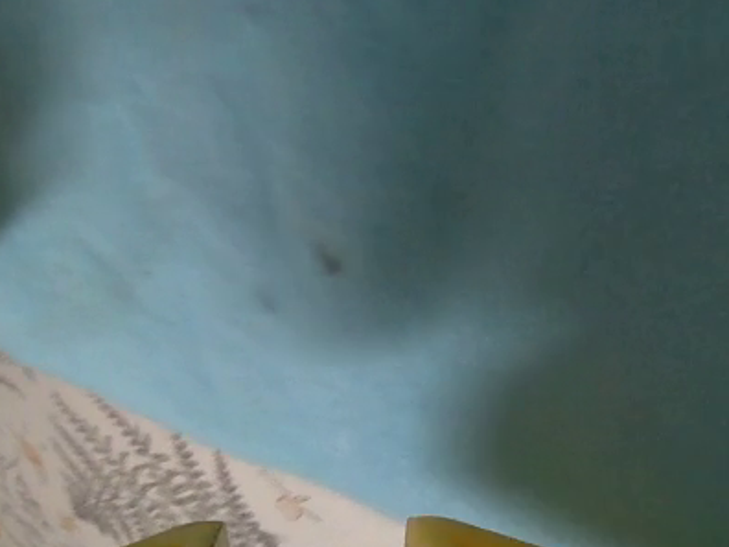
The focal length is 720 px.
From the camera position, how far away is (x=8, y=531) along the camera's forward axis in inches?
16.78

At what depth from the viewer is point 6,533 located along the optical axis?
43.0 centimetres

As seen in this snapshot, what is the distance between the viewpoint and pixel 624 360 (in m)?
0.105

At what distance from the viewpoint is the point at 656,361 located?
0.336ft

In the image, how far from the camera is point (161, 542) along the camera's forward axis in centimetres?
8.2

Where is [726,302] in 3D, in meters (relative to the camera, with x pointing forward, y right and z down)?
(0.094, 0.045, 0.004)

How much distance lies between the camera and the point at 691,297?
96 millimetres

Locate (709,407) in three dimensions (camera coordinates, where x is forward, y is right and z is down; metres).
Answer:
(0.101, 0.047, 0.018)

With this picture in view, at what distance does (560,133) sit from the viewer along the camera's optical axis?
9.4cm

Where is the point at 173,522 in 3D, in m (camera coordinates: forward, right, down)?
(0.263, -0.071, 0.093)

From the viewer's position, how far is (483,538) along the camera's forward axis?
0.273 ft

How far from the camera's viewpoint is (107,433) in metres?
0.260
